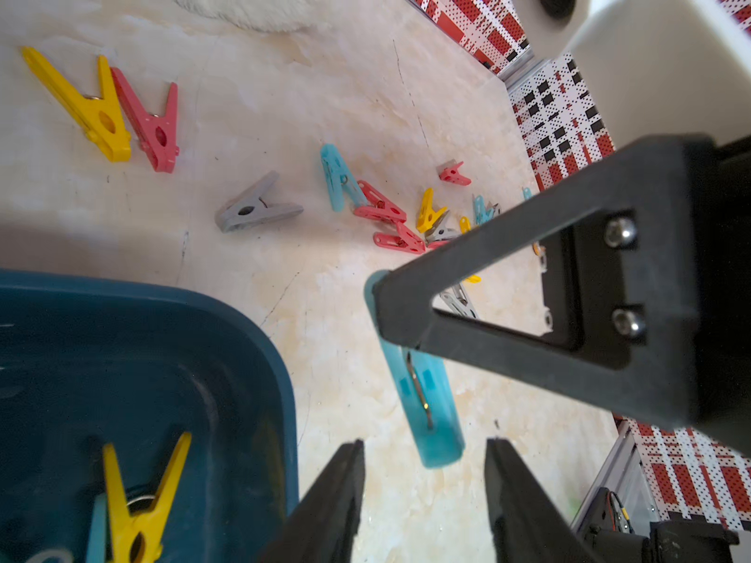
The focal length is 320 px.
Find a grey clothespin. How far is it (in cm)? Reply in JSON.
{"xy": [248, 212], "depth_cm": 20.5}
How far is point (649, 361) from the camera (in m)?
0.073
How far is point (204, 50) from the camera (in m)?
0.222
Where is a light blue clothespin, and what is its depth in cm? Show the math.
Position in the image: (417, 370)
Edges: (401, 404), (449, 387)
Size in the image = √((449 - 401)² + (404 - 387)²) = 51 px
Real size ≈ 1.5 cm
Depth = focal length · real size / size in the image = 320 · 1.5 / 51 = 9.4 cm
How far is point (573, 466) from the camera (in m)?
0.423
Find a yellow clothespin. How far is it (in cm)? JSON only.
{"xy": [95, 112], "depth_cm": 15.9}
